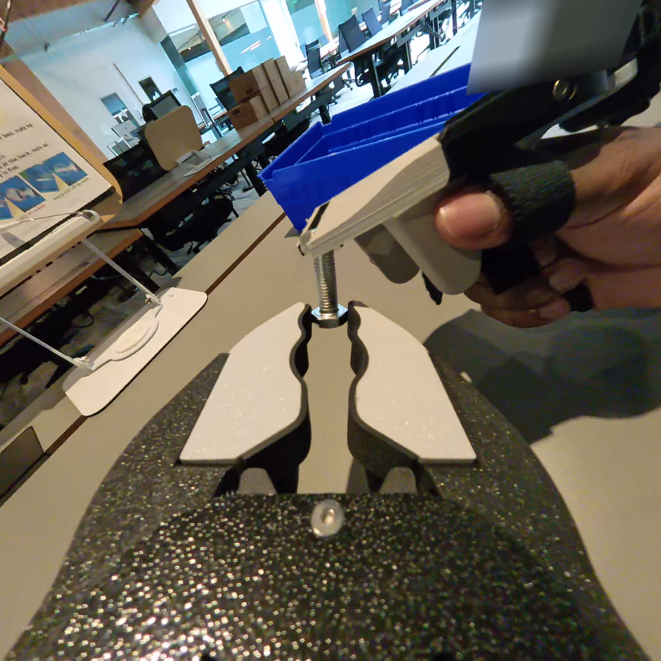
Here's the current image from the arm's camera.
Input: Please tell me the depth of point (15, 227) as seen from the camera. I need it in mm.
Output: 354mm
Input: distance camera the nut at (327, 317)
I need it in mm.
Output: 129mm
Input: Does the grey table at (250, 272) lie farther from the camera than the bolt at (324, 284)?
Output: yes
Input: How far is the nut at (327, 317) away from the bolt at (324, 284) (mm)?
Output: 15mm
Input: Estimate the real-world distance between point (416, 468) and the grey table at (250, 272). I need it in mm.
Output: 435mm
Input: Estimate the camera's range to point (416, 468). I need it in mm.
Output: 64mm
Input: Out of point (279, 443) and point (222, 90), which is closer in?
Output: point (279, 443)
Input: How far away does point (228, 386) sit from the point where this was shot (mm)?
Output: 82mm
